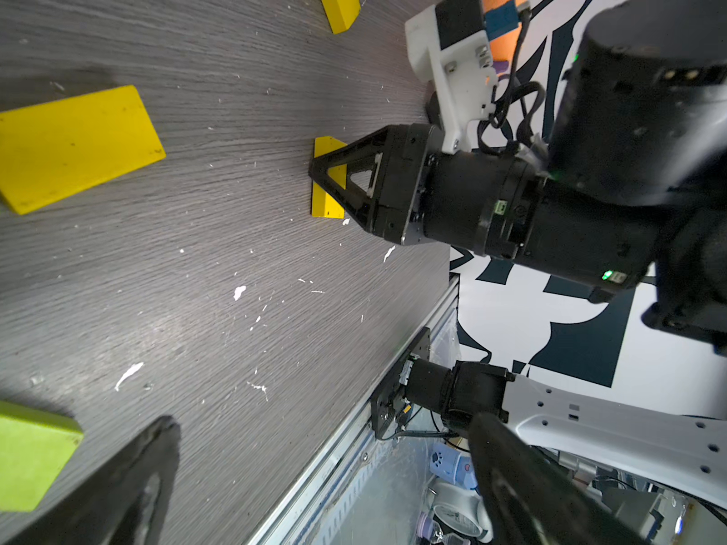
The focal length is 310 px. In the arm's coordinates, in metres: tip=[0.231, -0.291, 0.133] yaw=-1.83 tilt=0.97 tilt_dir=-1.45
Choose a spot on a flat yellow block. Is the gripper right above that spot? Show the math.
Flat yellow block: pixel (60, 146)
Where the gripper would land: (144, 341)
Error right in the picture: about -0.030 m
Error up in the picture: about 0.088 m
Picture right, in the arm's axes = (cos(yaw), sin(yaw)) = (cos(-1.83), sin(-1.83)) = (-0.256, -0.967)
Picture up, in the arm's axes = (-sin(yaw), cos(yaw)) = (0.967, -0.256)
Move = error right * picture right + error up * picture up = -0.030 * (-0.256, -0.967) + 0.088 * (0.967, -0.256) = (0.093, 0.006) m
New position = tip + move = (0.231, -0.291) + (0.093, 0.006) = (0.324, -0.285) m
Length of the move = sqrt(0.093^2 + 0.006^2) = 0.093 m
Lined up (within 0.02 m)? 0.093 >= 0.02, so no
